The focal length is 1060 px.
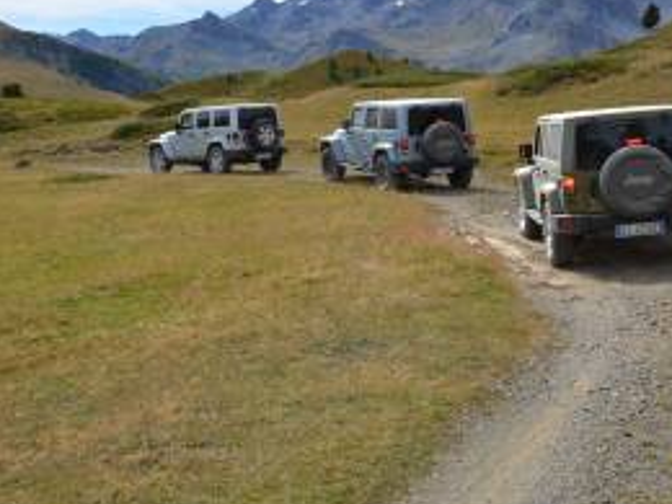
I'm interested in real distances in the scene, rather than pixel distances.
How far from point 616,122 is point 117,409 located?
1053cm

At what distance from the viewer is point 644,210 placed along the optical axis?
18.7 meters

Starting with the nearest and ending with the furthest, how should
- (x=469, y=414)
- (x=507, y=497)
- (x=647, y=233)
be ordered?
1. (x=507, y=497)
2. (x=469, y=414)
3. (x=647, y=233)

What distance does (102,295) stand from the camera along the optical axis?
2012 centimetres

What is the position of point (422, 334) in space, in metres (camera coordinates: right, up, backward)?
(1.16, -1.11, -14.76)

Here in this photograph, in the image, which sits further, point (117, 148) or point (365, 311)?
point (117, 148)

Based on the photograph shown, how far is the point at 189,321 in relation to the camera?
55.7 ft

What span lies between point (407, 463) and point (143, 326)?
320 inches

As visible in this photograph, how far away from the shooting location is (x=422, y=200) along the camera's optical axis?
102ft

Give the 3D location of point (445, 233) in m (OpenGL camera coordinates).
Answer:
(2.42, 0.43, -24.02)

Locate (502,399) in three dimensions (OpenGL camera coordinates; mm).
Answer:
(1812, -1601, -12112)

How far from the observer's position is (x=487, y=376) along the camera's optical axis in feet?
42.3

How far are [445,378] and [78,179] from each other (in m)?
35.6

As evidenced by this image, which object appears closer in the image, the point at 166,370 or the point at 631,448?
the point at 631,448

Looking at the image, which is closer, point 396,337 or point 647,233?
point 396,337

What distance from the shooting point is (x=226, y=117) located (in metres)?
44.4

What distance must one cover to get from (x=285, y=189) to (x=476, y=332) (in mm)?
21211

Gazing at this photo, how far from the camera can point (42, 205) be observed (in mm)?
36437

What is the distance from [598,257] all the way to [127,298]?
29.0 feet

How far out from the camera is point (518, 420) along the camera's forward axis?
11.4 meters

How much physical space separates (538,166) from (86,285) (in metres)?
9.30

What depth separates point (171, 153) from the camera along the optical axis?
4696cm

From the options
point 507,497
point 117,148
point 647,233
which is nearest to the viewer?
point 507,497
